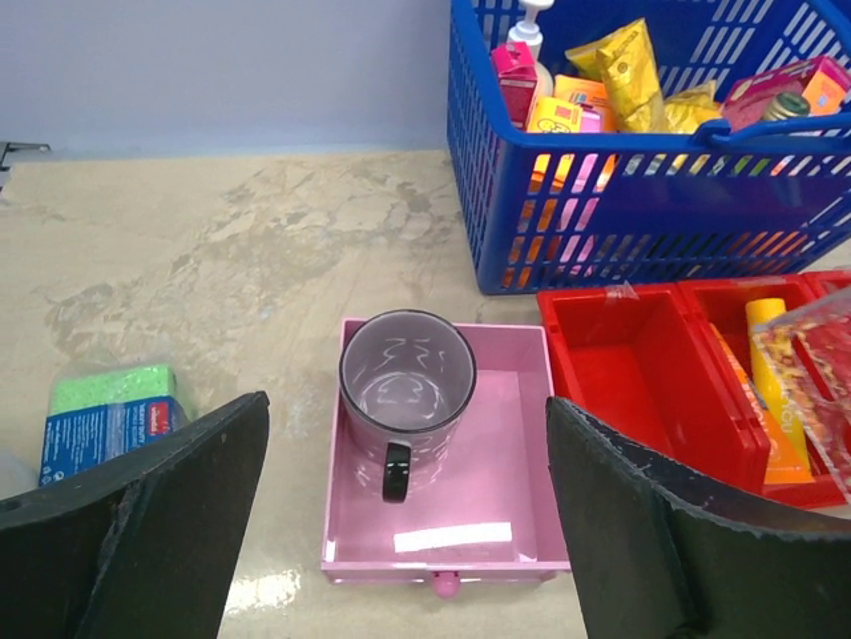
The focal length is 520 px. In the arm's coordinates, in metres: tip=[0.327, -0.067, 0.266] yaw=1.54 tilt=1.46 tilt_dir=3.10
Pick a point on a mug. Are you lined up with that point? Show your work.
Mug: at (406, 365)
Spot straight below the gripper: (388, 570)
Offset right in the picture ~ 0.008 m
Offset up in the picture ~ 0.137 m
Picture right, in the arm's axes = (cos(yaw), sin(yaw)) = (cos(1.54), sin(1.54)) = (0.031, 1.000)
Picture up, in the arm's axes = (-sin(yaw), cos(yaw)) = (-1.000, 0.031)
Move = offset right * picture right + offset up * picture up = 0.008 * (0.031, 1.000) + 0.137 * (-1.000, 0.031) = (-0.137, 0.012) m
Goal = tip + move = (0.327, -0.067) + (-0.137, 0.012) = (0.190, -0.055) m
Length of the move = sqrt((-0.137)**2 + 0.012**2) = 0.138 m
Lined up (within 0.02 m)? 0.138 >= 0.02, so no
